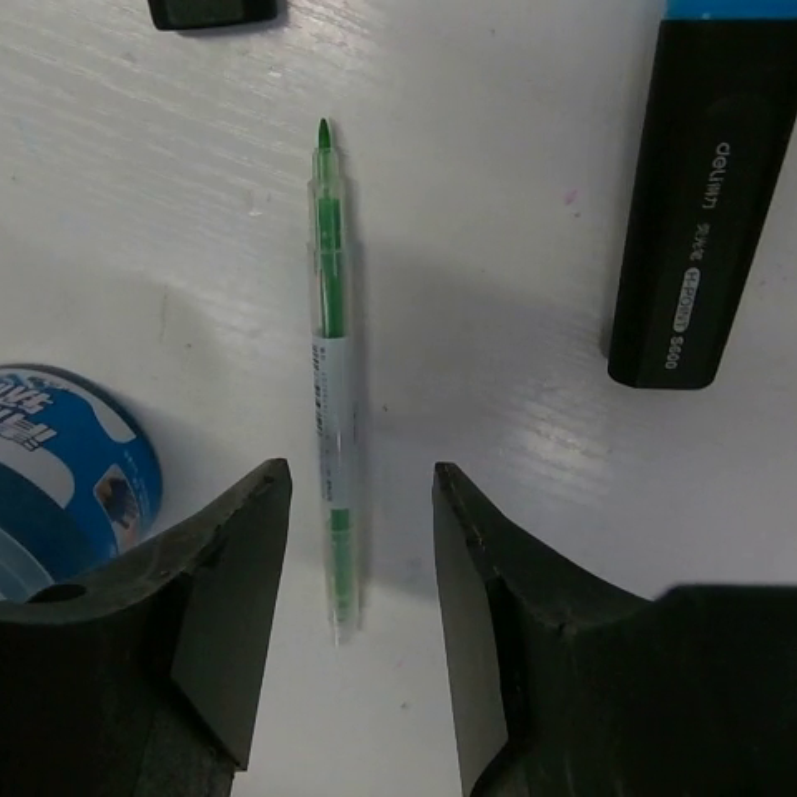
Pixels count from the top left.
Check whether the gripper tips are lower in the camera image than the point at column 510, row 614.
No.
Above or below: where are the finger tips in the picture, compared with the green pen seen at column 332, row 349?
Below.
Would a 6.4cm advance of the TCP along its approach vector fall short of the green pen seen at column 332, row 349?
No.
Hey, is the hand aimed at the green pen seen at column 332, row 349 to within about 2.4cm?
Yes.
